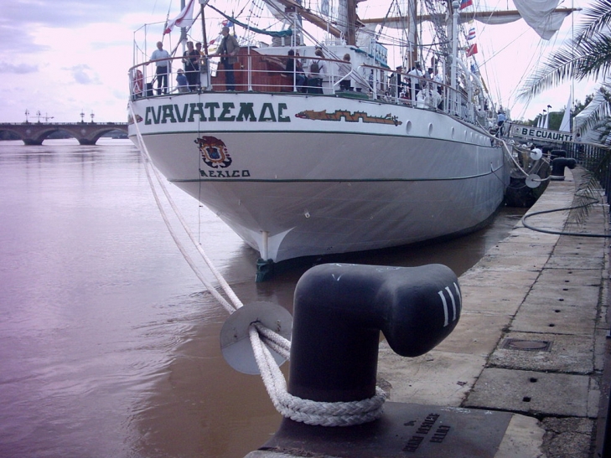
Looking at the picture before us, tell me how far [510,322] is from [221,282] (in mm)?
2373

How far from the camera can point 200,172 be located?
1115 centimetres

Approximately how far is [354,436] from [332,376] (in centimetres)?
29

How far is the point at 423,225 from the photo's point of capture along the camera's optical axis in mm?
14217

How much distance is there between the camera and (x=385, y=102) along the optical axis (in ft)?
37.0

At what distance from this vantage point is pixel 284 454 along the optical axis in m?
3.00

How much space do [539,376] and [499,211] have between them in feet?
70.0

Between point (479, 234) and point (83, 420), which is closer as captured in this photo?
point (83, 420)

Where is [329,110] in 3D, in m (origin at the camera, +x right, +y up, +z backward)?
(0.38, 1.85, -10.63)

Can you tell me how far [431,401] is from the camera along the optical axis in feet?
12.8

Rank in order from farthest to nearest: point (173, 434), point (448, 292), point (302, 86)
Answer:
point (302, 86) → point (173, 434) → point (448, 292)

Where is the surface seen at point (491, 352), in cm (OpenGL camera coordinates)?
(131, -87, -478)

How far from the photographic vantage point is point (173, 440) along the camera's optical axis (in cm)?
584

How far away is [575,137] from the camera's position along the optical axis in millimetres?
9334

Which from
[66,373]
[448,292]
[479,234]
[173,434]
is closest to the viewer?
[448,292]

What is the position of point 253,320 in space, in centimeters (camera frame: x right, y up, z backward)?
(-30, -53, -393)

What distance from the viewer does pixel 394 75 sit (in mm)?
14311

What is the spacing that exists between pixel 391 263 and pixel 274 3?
604cm

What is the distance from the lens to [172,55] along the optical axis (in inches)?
475

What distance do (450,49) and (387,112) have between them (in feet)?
27.4

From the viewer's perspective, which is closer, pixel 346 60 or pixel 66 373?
pixel 66 373

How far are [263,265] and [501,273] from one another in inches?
207

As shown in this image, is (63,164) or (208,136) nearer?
(208,136)
